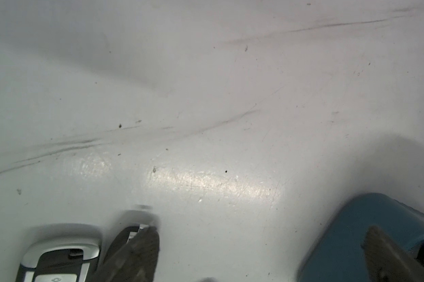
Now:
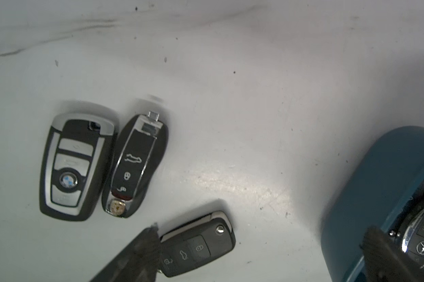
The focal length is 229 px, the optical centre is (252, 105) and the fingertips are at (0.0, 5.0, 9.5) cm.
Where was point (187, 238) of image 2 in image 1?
out of view
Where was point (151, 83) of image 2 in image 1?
[138, 194]
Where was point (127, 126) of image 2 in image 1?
[115, 242]
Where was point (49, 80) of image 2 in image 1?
[10, 210]
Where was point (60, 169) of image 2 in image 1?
out of view
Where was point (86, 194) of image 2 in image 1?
out of view
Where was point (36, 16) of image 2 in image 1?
out of view
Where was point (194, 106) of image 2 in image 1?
[185, 206]
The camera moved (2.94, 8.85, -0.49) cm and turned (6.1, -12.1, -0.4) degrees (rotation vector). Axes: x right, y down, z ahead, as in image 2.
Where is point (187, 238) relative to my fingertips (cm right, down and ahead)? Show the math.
Same point in image 1: out of view, so can't triangulate
Depth ≈ 18.1 cm
Right of the camera ≈ -5.2 cm
Down from the camera ≈ 9.9 cm
Offset = (right, down, depth) − fingertips = (-5.2, 9.9, 18.1) − (0.0, 5.0, 9.5) = (-5.2, 4.9, 8.6) cm
Between the fingers? no
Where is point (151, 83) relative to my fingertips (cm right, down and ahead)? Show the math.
Same point in image 1: (138, 194)
Lens distortion: small
Without the rotation = (138, 194) rotated by (-6.1, 12.1, 0.4) degrees = (189, 214)
Disparity in y = 214 − 83 = 131 px
Pixels from centre = 214 − 105 = 109 px
Depth = (focal length × move down − pixels from centre × move ahead) ÷ disparity = (229 × 8.85 − 109 × (-0.49)) ÷ 131 = (2026.65 − (-53.41)) ÷ 131 = 2080.06 ÷ 131 = 15.9 cm
Right of the camera = (x − centre x) × depth ÷ focal length = (151 − 252) × 15.9 ÷ 229 = -7.0 cm
Down from the camera = (y − centre y) × depth ÷ focal length = (83 − 105) × 15.9 ÷ 229 = -1.5 cm
Offset = (right, down, depth) − fingertips = (-7.0, -1.5, 15.9) − (0.0, 5.0, 9.5) = (-7.0, -6.5, 6.4) cm
Between the fingers? no
